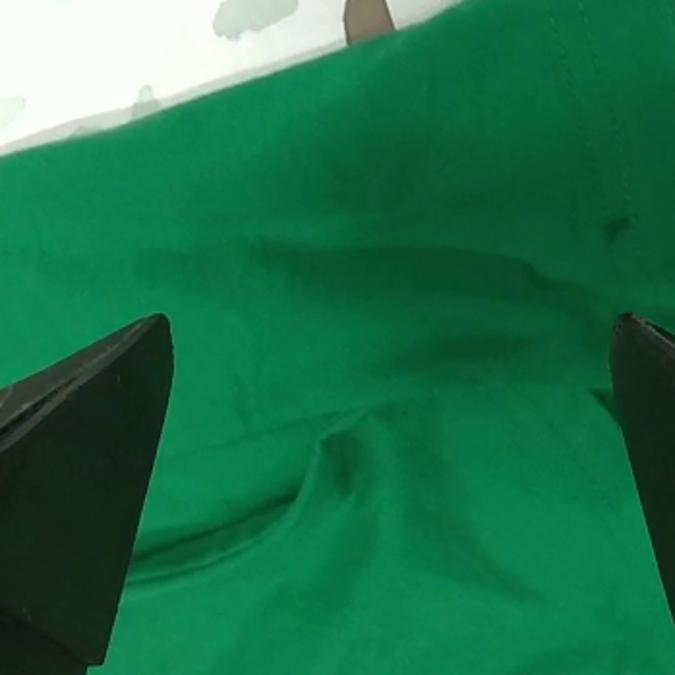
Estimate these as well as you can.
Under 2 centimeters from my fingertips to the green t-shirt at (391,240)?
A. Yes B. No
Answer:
B.
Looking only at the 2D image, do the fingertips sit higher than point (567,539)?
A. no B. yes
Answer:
B.
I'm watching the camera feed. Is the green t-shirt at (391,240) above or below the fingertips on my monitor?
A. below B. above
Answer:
B.
